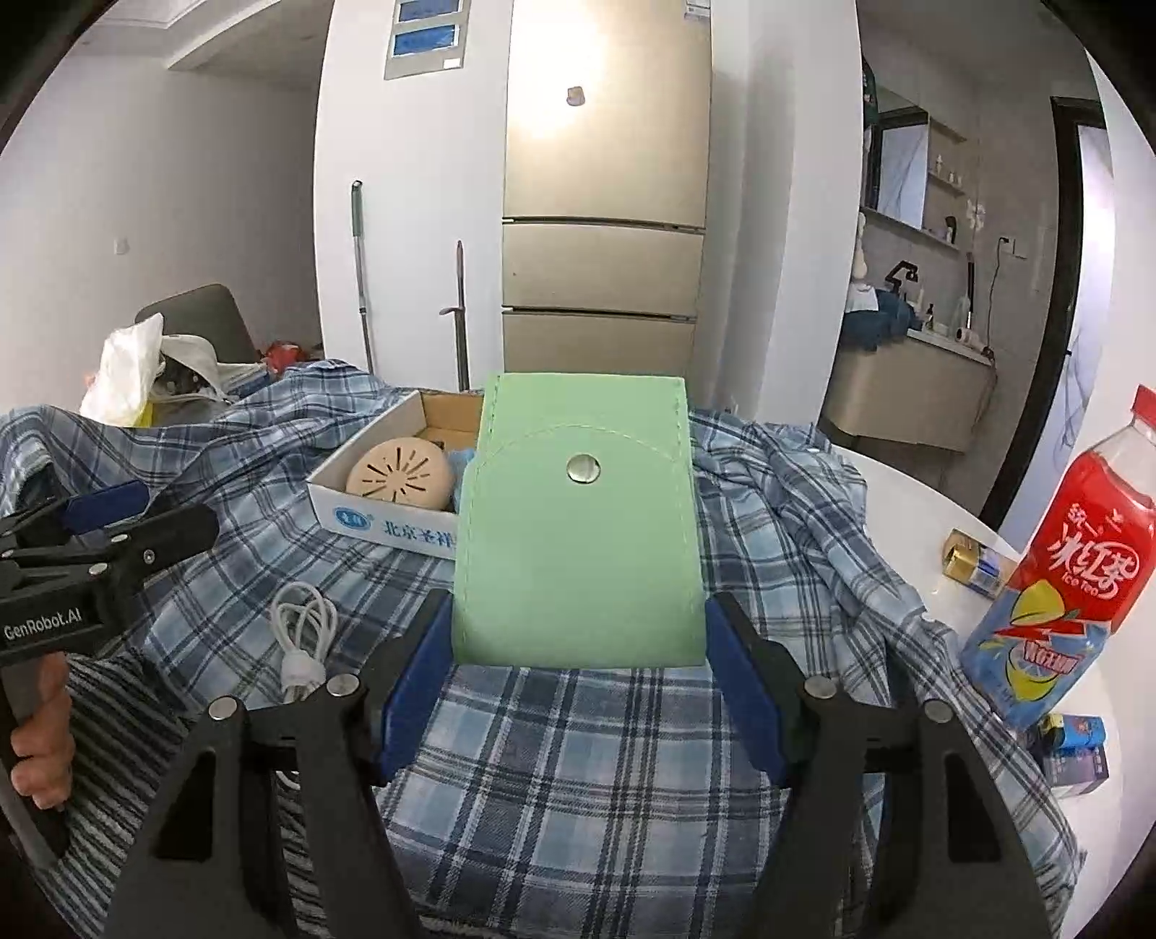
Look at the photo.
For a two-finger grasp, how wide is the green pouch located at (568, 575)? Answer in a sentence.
The real width of the green pouch located at (568, 575) is roughly 6.9 cm.
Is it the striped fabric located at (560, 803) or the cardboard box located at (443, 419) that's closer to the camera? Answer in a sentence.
Of the striped fabric located at (560, 803) and the cardboard box located at (443, 419), the camera is closer to the striped fabric.
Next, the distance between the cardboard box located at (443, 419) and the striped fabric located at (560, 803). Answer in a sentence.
distance from the cardboard box located at (443, 419) to the striped fabric located at (560, 803) is roughly 36.1 cm
